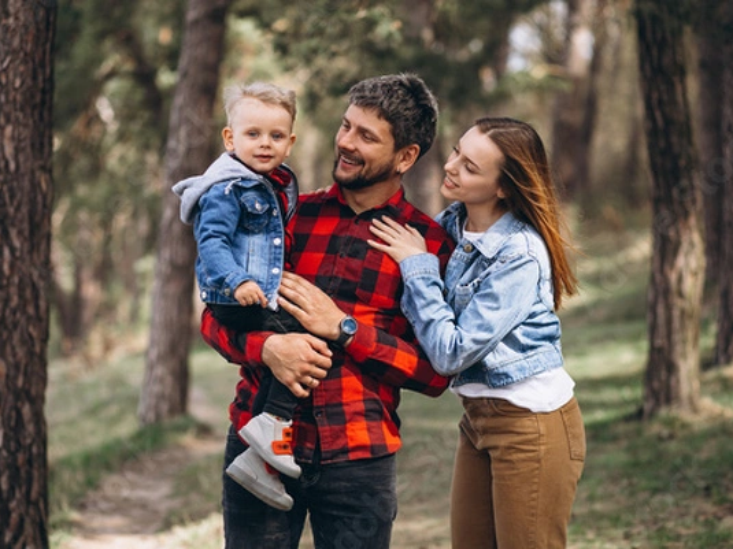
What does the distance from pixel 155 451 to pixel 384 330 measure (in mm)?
7130

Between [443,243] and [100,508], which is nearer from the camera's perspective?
[443,243]

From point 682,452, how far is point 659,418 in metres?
0.82

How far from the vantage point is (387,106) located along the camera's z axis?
3.18 meters

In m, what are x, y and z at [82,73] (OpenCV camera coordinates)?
(-3.99, -2.84, 13.53)

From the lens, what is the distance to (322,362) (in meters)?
3.07

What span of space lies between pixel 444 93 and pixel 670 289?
5.84m

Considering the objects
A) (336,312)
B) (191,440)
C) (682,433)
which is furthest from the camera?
(191,440)

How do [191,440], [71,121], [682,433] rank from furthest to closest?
[71,121] → [191,440] → [682,433]

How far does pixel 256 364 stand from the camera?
10.3ft

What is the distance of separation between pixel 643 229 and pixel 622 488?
1434 cm

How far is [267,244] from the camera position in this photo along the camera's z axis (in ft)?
10.5

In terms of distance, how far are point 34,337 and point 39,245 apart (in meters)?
0.48

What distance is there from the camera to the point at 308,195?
11.3 feet

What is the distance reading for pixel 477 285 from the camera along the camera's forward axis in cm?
320

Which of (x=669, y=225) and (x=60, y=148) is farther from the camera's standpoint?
(x=60, y=148)

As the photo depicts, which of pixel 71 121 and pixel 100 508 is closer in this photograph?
pixel 100 508

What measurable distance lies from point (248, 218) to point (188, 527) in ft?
13.7

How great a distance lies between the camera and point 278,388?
3103 mm

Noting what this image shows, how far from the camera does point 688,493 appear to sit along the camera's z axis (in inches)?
256

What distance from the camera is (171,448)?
992 cm

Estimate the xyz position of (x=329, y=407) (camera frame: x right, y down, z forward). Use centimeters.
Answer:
(-12, 44, 316)

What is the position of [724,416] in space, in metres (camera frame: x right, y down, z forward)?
(2.94, 1.17, 7.96)
